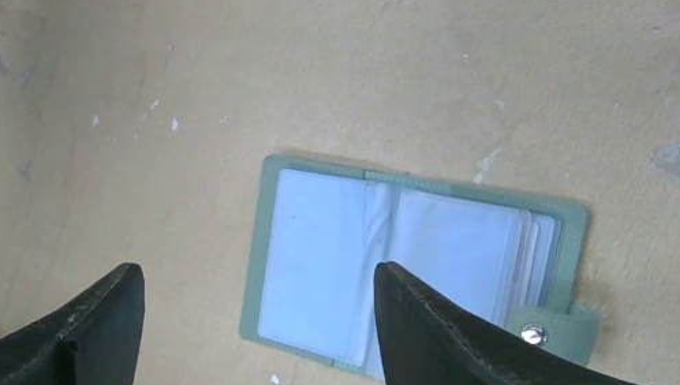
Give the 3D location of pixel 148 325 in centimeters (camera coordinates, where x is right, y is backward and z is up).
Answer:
(-12.6, -37.3, -8.7)

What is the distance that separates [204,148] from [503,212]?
176 millimetres

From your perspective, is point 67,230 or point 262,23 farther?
point 67,230

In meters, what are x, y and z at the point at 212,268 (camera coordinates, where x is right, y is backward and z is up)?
(-0.077, -0.350, -0.046)

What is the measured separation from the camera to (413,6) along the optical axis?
11.71 inches

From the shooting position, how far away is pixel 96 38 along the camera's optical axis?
15.32 inches

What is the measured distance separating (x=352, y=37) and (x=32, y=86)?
25.9cm

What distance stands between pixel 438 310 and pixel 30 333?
0.071 meters

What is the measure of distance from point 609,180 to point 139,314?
20.6 cm

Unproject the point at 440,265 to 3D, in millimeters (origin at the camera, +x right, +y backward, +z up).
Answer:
(46, -288, -35)

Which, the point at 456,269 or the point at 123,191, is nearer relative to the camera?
the point at 456,269

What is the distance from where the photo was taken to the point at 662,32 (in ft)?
0.837

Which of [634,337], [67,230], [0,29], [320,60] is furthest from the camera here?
[0,29]

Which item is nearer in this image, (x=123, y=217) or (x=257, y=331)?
(x=257, y=331)

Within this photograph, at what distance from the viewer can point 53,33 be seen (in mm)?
407

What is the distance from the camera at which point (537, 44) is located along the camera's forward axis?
27.4 centimetres

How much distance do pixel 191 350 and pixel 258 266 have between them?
0.075 meters

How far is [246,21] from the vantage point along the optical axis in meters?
0.338

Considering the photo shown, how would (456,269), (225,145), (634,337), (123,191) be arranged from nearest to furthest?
1. (634,337)
2. (456,269)
3. (225,145)
4. (123,191)

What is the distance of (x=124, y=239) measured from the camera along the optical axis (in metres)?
0.381

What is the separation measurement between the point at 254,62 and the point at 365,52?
0.067m

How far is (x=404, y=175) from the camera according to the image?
0.300 meters

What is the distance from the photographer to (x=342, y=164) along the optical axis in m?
0.315
